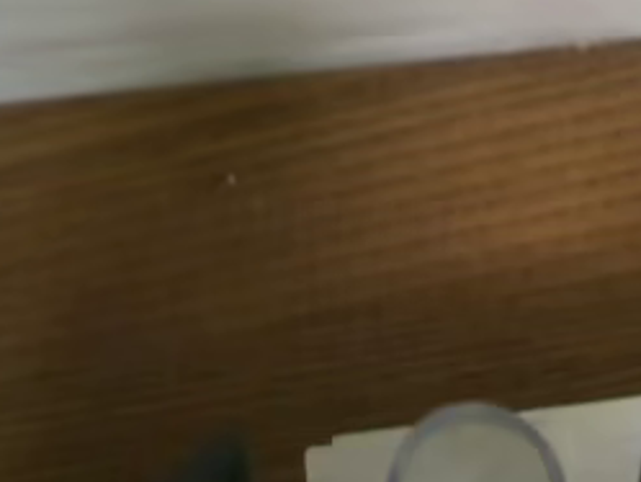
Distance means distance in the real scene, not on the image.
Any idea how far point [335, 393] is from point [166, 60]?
Looks like 11.9 cm.

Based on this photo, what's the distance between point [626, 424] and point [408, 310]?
Estimated: 6.4 cm.

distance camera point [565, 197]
Estimated at 23.9 cm.

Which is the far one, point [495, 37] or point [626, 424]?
Farther: point [495, 37]

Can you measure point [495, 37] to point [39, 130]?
About 14.6 cm, straight-line.

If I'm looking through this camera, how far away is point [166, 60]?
Roughly 26.7 cm.

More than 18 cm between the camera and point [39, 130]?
yes

